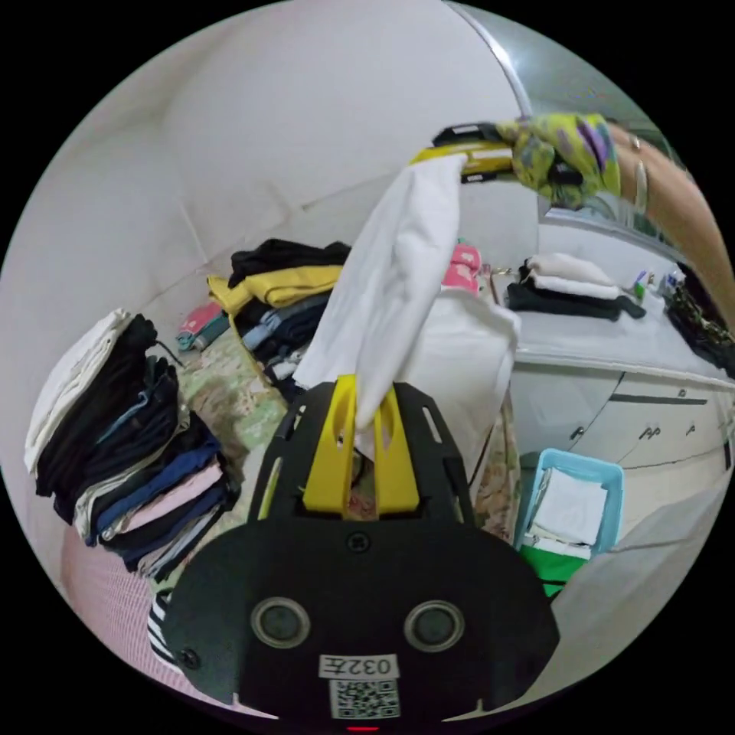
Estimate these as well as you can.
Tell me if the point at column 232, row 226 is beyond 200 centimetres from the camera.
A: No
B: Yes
A

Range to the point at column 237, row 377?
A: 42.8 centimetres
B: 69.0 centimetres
B

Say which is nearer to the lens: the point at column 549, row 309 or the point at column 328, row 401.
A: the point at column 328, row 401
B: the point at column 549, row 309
A

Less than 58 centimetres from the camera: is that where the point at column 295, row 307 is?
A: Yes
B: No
A

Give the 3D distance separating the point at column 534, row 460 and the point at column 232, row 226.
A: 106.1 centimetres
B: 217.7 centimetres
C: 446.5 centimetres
B

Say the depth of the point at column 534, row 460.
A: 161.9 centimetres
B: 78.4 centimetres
B

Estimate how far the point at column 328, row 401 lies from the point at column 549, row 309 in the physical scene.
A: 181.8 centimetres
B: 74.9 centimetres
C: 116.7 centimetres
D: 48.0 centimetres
B

